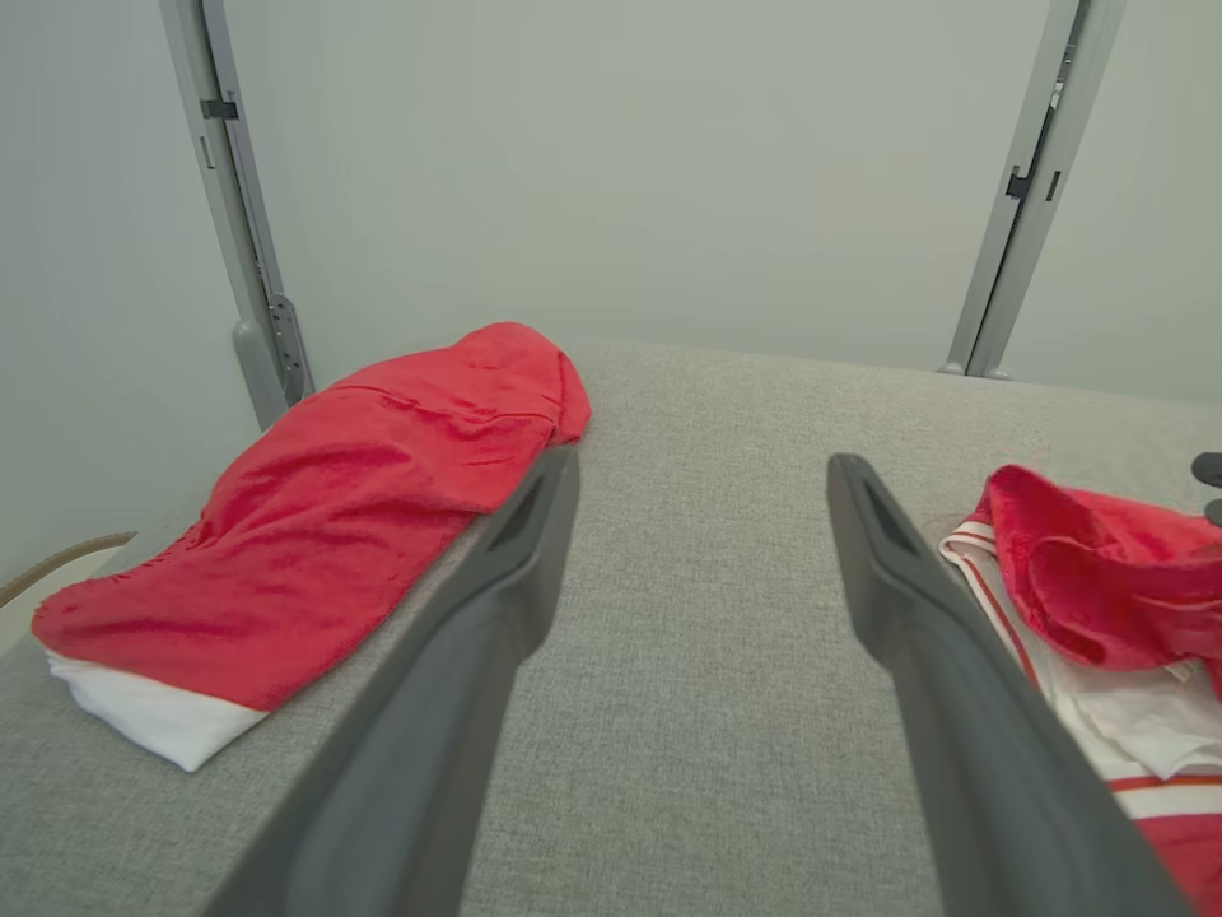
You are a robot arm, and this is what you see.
Prompt: what length is the garment located at (189,641)
(Unit: centimeters)
Response: 25.9

Prompt: How far is the garment located at (189,641) from where the picture was taken? (Unit: centimeters)
Response: 21.8

